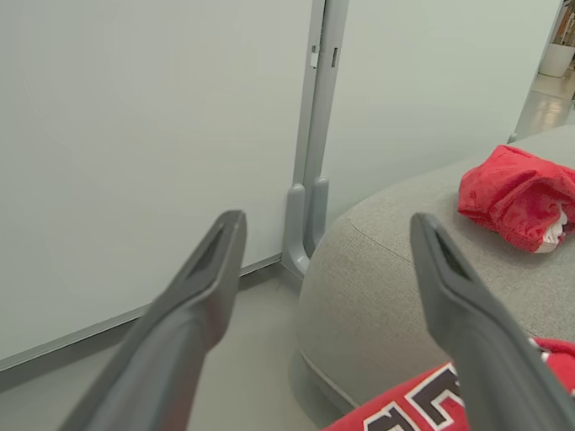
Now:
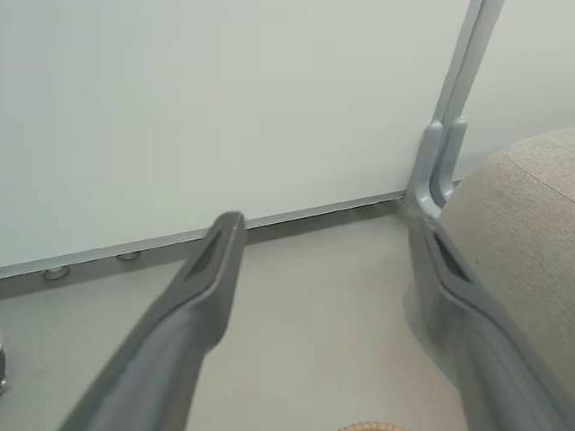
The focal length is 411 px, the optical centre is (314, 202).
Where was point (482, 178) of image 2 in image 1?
[330, 244]
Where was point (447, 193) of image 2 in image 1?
[323, 248]
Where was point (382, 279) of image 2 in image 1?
[267, 350]
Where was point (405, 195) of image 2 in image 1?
[281, 258]
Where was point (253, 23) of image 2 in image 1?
[73, 121]
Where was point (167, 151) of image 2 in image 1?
out of view
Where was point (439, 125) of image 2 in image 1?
[300, 187]
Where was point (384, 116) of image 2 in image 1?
[242, 188]
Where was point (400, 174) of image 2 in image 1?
[272, 239]
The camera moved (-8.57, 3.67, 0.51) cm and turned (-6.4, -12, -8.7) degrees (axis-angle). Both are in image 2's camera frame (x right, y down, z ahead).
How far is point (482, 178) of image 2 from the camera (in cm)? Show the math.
Match in image 1: (330, 244)
Lens distortion: small
Without the rotation = (330, 244) rotated by (6.4, 12, 8.7) degrees = (414, 207)
Shift in x = 414 − 482 = -68 px
Pixels from centre = 414 − 314 = 100 px
Depth = (focal length × move right − pixels from centre × move ahead) / shift = (411 × (-8.57) − 100 × 0.51) / (-68) = (-3522.27 − 51) / (-68) = -3573.27 / (-68) = 52.5 cm
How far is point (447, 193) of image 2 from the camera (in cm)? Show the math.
Match in image 1: (323, 248)
Lens distortion: small
Without the rotation = (323, 248) rotated by (6.4, 12, 8.7) degrees = (406, 210)
Shift in x = 406 − 447 = -41 px
Pixels from centre = 406 − 314 = 92 px
Depth = (focal length × move right − pixels from centre × move ahead) / shift = (411 × (-8.57) − 92 × 0.51) / (-41) = (-3522.27 − 46.92) / (-41) = -3569.19 / (-41) = 87.1 cm
